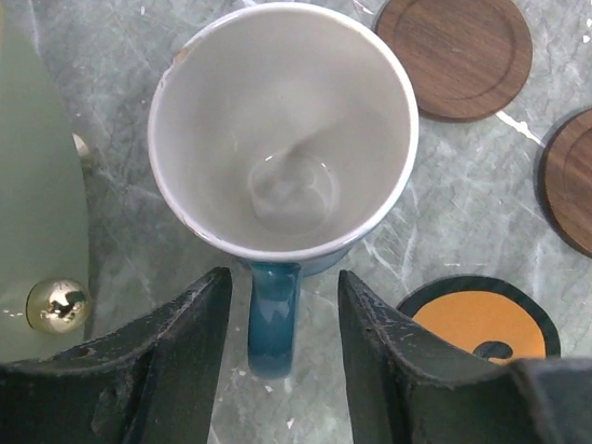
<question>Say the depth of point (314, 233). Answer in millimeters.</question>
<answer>The depth is 215 mm.</answer>
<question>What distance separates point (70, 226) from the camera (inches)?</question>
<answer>Approximately 7.5 in.</answer>
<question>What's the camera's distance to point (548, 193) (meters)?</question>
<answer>Point (548, 193) sits about 0.224 m away.</answer>
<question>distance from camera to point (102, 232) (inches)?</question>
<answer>Roughly 9.1 in.</answer>
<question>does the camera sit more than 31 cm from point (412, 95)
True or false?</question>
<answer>False.</answer>
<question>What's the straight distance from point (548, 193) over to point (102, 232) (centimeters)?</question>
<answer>Somewhere around 24.2 cm.</answer>
